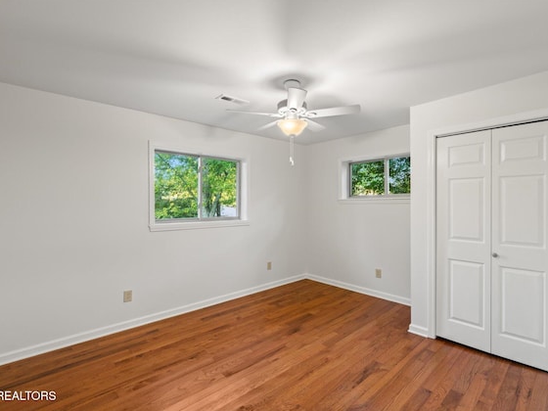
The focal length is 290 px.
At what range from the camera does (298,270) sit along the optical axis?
4.87 meters

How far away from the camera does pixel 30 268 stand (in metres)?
2.57

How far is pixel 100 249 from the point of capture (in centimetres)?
293

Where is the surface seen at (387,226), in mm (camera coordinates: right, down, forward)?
(1550, 288, 3870)

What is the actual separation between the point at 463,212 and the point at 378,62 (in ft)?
5.26

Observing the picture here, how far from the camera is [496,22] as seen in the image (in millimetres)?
1574

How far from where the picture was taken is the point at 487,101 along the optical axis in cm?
244

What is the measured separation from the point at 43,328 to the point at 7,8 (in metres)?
2.50

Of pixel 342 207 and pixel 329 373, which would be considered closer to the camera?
pixel 329 373

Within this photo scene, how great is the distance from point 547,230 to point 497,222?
0.32 metres

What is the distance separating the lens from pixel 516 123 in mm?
2317

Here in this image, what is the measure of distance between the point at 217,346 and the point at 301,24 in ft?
8.74

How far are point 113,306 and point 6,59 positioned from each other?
2.29 meters

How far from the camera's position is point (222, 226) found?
3.87 m

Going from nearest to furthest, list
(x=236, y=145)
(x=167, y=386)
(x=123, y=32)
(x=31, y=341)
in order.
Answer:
(x=123, y=32) → (x=167, y=386) → (x=31, y=341) → (x=236, y=145)

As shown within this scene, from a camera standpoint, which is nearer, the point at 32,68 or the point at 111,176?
the point at 32,68

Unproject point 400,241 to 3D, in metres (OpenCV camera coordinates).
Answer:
(1.67, 0.47, 3.72)

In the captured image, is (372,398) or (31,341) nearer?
(372,398)

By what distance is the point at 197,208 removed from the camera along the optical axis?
3.77 meters

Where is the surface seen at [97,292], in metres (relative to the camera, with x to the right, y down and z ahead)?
(-1.77, 0.87, 2.91)

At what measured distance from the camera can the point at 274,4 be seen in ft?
4.84

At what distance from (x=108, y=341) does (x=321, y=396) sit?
2119 mm

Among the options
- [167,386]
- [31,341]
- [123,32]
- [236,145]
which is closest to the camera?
[123,32]
